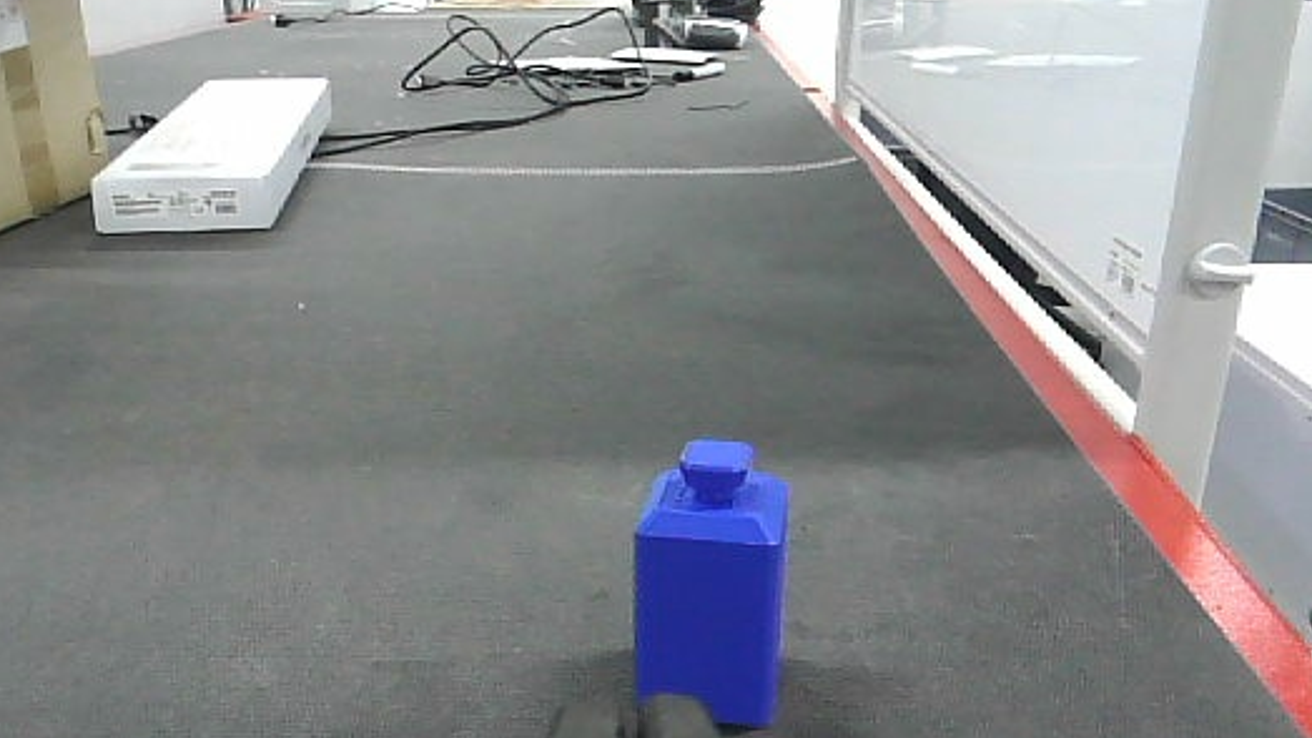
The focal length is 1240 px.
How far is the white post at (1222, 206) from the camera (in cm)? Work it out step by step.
Physical span ~ 3.7 cm
Edges: (1175, 198), (1256, 213)
Span in the image = sqrt((1256 - 1175)**2 + (213 - 198)**2) = 82 px
Depth = focal length * physical span / span in the image = 1240 * 3.7 / 82 = 56.0 cm
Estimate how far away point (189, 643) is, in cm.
46.1
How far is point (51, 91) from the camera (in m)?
1.098
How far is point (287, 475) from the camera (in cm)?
59.7
